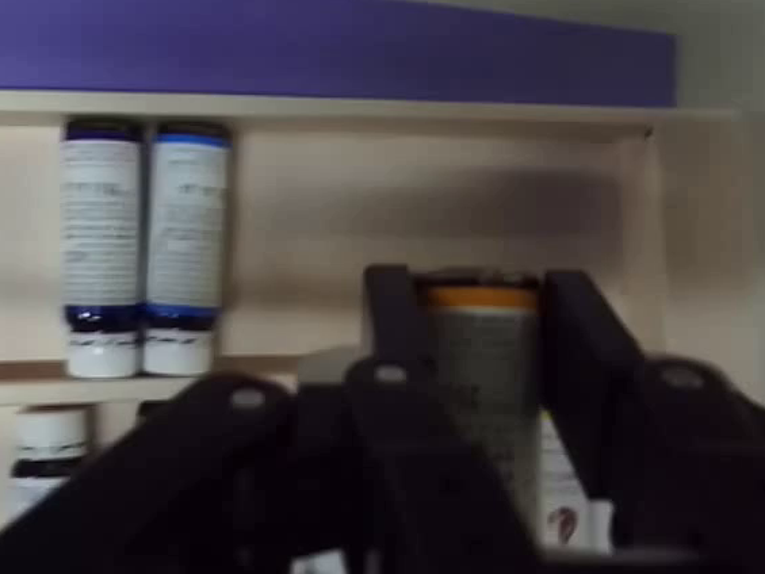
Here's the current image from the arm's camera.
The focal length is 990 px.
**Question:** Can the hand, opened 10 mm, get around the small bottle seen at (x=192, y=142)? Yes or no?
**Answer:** No.

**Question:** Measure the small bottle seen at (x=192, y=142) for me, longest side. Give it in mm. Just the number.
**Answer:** 79

